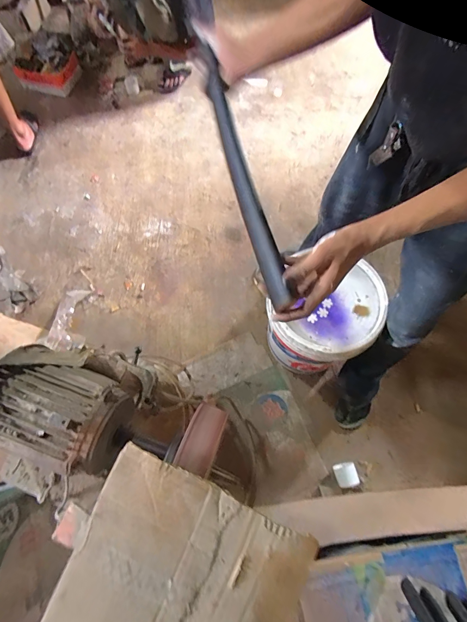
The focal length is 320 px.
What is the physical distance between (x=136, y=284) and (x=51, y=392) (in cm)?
91.2

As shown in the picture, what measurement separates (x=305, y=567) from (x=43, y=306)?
127.1 centimetres

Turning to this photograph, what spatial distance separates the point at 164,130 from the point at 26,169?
27.09 inches

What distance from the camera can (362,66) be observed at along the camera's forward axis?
1680mm

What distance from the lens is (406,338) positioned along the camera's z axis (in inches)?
29.76

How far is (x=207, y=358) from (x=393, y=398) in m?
0.66

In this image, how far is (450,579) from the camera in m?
0.62

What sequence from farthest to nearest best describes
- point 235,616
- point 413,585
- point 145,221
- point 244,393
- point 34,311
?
1. point 145,221
2. point 34,311
3. point 244,393
4. point 413,585
5. point 235,616

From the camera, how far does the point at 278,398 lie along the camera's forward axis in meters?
1.10

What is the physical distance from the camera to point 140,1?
1382 millimetres

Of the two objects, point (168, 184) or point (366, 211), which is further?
point (168, 184)

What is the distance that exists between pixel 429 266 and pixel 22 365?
70.2 centimetres

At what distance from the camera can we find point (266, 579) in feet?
1.00

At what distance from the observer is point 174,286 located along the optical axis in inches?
50.43

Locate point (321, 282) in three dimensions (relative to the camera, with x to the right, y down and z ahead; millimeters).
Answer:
(111, -36, 406)

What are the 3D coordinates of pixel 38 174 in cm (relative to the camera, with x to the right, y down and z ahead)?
(-92.0, -64.3, 152.0)

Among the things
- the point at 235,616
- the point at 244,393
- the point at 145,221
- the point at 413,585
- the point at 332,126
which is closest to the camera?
the point at 235,616

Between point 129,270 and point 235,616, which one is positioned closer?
point 235,616

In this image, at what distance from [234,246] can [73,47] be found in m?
1.64

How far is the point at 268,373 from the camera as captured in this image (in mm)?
1132

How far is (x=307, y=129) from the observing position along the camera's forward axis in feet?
5.30

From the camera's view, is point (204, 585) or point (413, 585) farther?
point (413, 585)

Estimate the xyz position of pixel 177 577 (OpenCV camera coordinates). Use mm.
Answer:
(-54, 254, 308)
